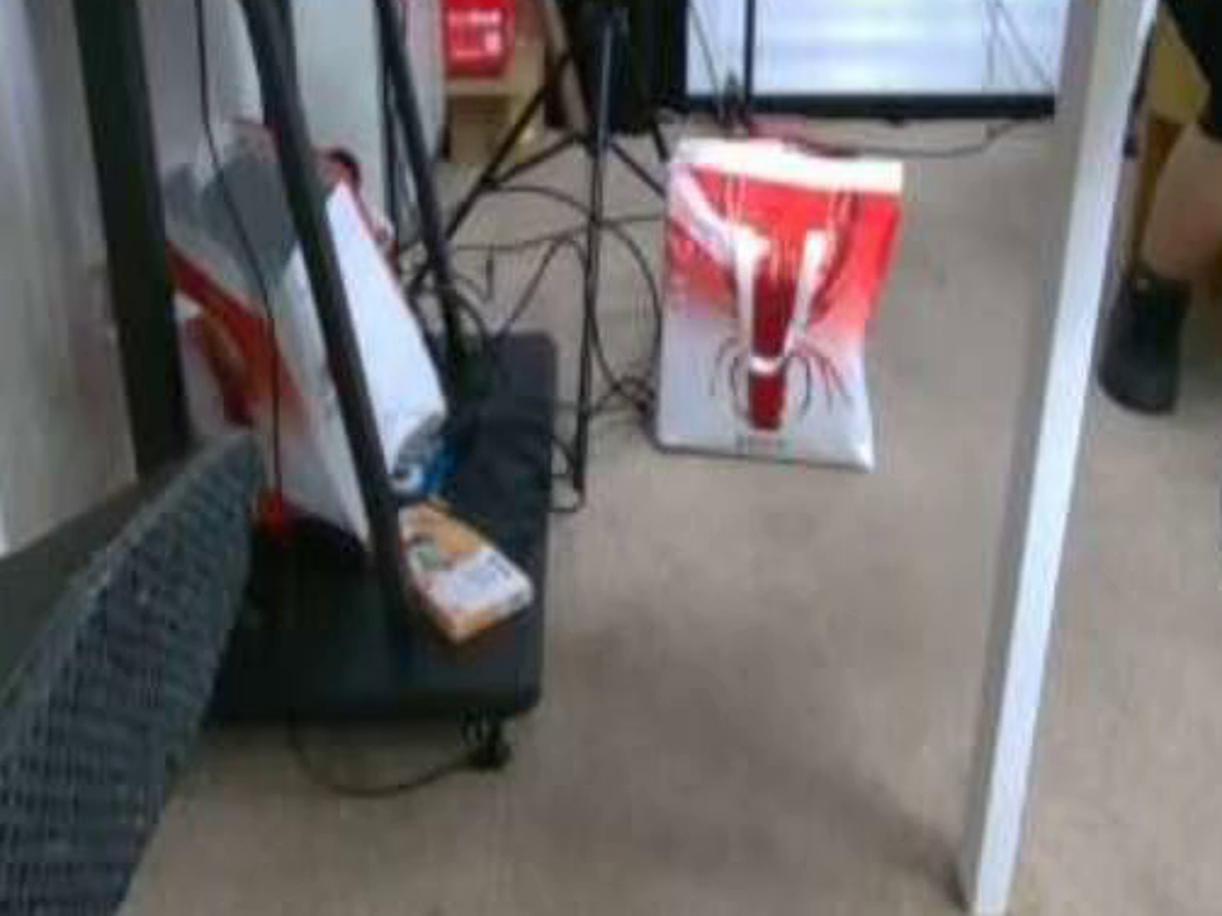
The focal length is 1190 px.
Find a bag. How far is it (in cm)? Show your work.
Pixel: (781, 236)
Edges: (666, 288), (871, 309)
Apparent size = √((871 - 666)² + (309 - 288)²) = 206 px
Real size ≈ 26.1 cm
Depth = focal length · real size / apparent size = 1190 · 26.1 / 206 = 150.8 cm
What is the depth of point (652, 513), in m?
1.471
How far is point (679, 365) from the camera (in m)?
1.559
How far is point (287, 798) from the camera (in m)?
1.068
